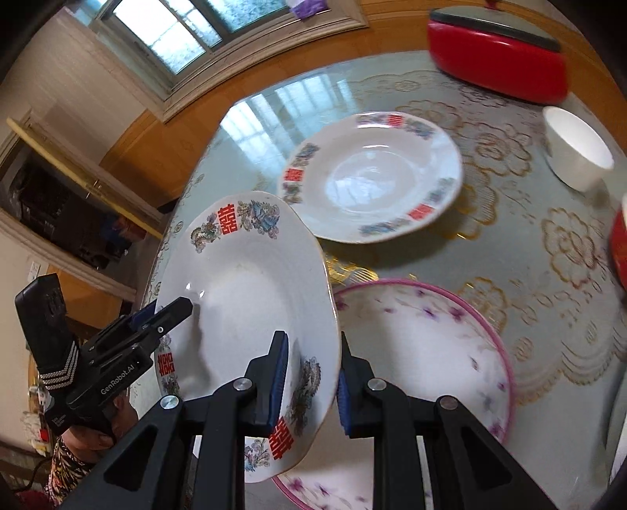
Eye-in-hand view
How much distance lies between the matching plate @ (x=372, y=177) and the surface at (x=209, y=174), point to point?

340 mm

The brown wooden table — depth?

I don't see the brown wooden table anywhere in the frame.

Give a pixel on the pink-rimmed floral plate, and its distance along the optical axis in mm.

(x=427, y=353), 161 mm

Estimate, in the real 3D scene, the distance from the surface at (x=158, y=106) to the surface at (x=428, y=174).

1707 mm

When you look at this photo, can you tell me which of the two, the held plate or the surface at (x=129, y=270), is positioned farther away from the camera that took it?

the surface at (x=129, y=270)

